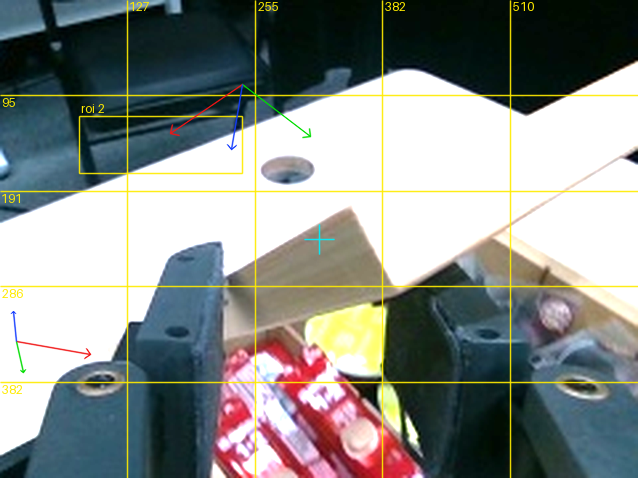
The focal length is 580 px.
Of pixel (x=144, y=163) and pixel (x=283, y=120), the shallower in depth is pixel (x=283, y=120).
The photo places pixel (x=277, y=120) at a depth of 60 cm.
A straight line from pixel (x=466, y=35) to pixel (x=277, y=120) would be 100 cm long.
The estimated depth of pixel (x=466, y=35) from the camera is 144 cm.
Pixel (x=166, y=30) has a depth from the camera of 135 cm.
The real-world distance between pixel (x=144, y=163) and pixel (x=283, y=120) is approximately 122 cm.
